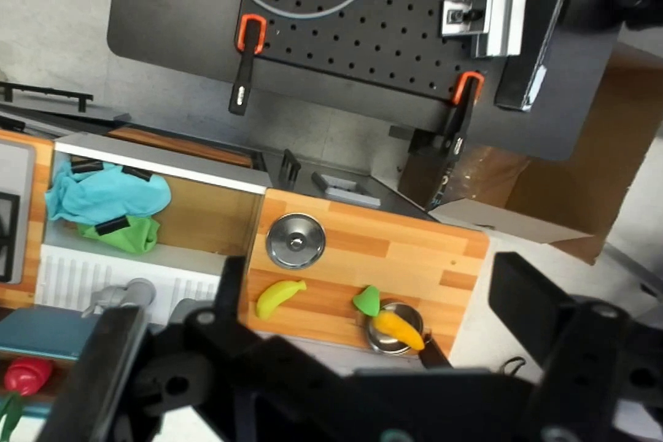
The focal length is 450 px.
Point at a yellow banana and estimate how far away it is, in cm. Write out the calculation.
Pixel: (282, 290)
Edge pixels: (256, 312), (295, 281)
Span in pixels = √((295 − 256)² + (312 − 281)²) = 50 px
Real span ≈ 8.3 cm
Depth = focal length × real span ÷ span in pixels = 450 × 8.3 ÷ 50 = 74.7 cm
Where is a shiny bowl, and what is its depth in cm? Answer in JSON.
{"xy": [385, 344], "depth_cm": 79.9}
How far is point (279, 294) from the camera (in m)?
0.756
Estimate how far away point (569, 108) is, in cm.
57.4
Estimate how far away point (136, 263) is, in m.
0.724
